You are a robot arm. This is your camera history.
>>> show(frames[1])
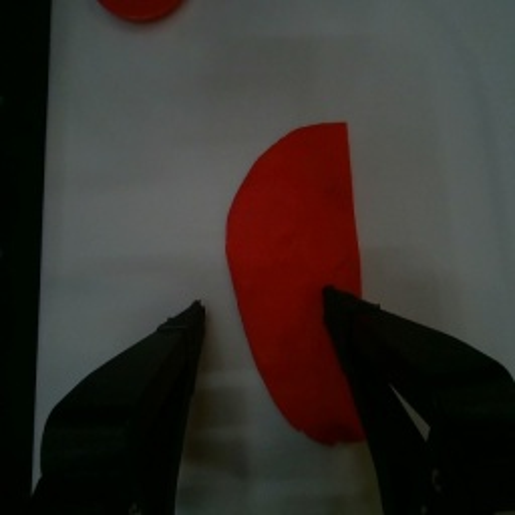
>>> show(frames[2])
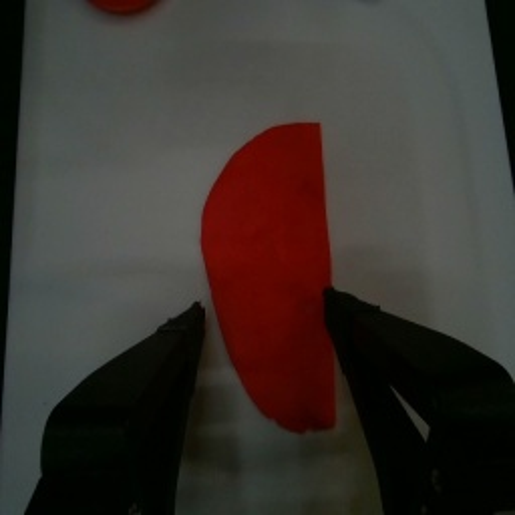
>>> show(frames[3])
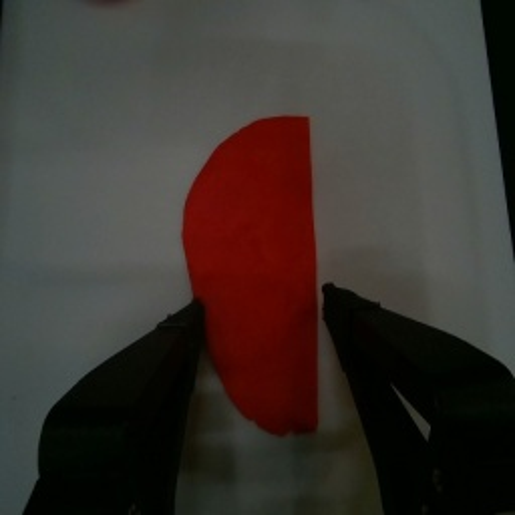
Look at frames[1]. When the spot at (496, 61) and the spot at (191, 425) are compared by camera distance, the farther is the spot at (496, 61).
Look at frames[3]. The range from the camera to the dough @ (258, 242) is 147 mm.
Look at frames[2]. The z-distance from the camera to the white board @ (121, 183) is 158 mm.
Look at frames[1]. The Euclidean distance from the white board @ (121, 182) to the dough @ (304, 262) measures 95 mm.
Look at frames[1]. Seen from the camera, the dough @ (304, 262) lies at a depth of 150 mm.
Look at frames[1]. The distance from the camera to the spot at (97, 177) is 157 mm.
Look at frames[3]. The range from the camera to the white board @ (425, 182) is 164 mm.
